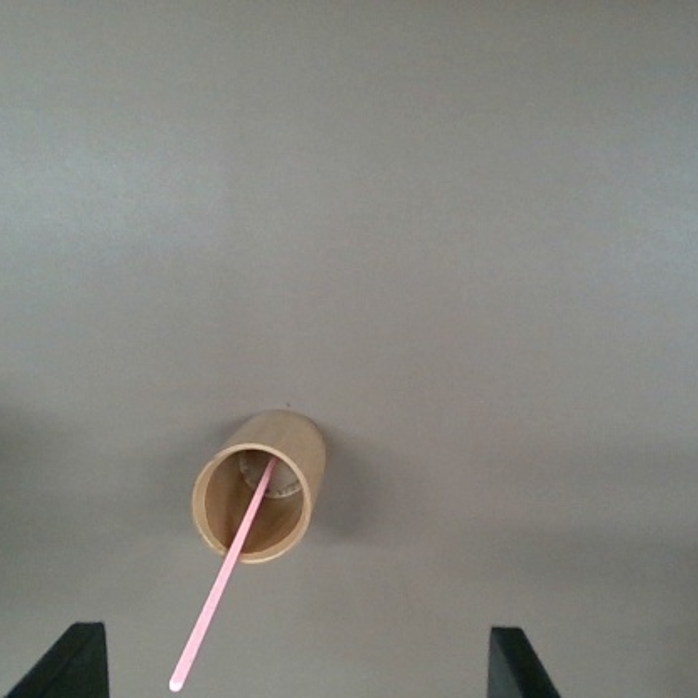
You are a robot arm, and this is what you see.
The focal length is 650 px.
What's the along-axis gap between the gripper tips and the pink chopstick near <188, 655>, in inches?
approx. 7.7 in
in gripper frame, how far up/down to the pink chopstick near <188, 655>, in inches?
4.2 in down
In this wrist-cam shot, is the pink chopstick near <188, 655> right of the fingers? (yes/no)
no
